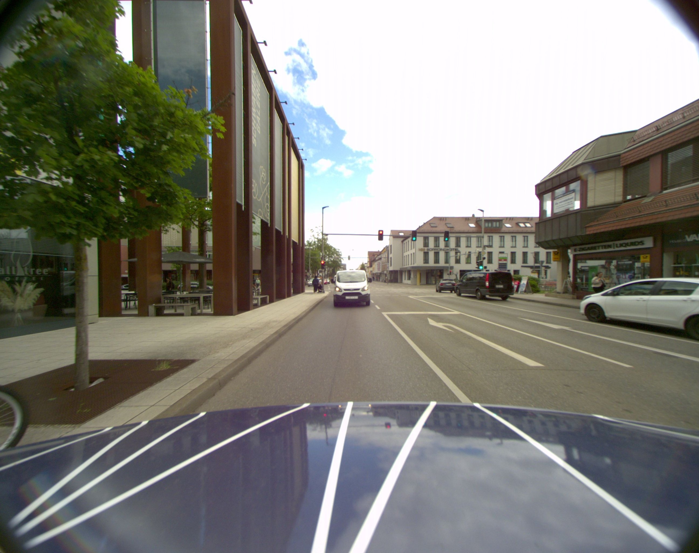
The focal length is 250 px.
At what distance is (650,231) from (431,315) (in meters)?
10.8

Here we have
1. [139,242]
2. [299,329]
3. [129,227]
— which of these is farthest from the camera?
[299,329]

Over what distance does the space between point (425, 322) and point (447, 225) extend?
46.7 meters

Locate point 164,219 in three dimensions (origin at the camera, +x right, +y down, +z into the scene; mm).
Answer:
(-2996, -954, 3953)

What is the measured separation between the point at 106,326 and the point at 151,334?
264 centimetres

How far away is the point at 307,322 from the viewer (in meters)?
9.41

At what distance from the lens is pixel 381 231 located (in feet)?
78.8

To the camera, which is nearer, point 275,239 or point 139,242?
point 139,242

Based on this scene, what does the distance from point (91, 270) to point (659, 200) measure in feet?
71.7

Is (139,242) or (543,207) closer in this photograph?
(139,242)

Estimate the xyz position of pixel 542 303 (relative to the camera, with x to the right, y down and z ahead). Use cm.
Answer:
(1141, 142, 1458)

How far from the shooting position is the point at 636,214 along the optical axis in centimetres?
1095

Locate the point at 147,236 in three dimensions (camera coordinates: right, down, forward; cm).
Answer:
(-345, -72, 416)

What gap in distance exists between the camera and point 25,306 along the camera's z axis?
20.4 ft

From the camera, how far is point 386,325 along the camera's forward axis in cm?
851

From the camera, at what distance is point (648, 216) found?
10.4m

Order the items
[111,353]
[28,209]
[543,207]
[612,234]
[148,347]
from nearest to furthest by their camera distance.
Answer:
1. [28,209]
2. [111,353]
3. [148,347]
4. [612,234]
5. [543,207]

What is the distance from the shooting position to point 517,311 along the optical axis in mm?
12001

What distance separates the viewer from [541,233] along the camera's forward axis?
1596 centimetres

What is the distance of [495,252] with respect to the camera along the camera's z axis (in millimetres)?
48583

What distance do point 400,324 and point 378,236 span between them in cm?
1663

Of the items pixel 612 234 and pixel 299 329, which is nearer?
pixel 299 329

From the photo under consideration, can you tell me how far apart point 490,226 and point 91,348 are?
57095mm
